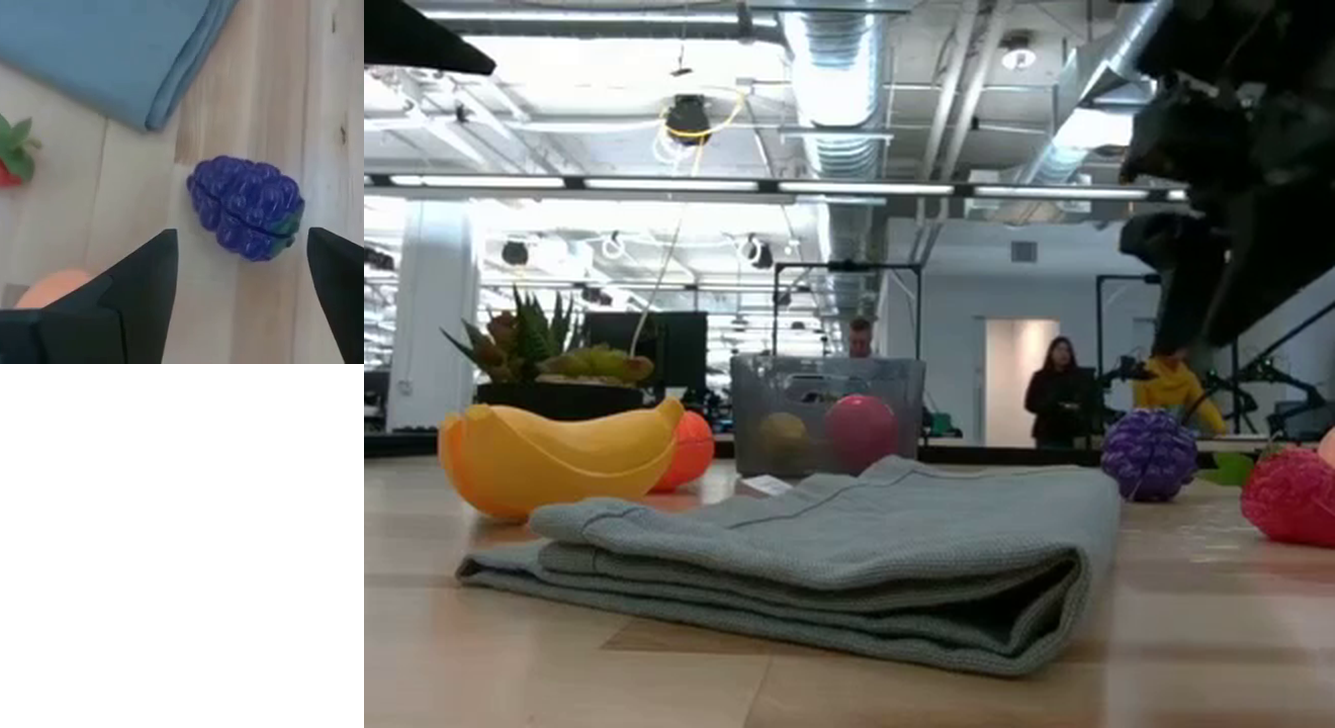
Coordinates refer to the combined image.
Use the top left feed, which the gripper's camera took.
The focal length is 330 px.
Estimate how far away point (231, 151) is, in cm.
20.0
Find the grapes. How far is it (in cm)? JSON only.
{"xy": [244, 206], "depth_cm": 15.0}
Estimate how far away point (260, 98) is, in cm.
20.7
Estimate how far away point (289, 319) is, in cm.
18.2
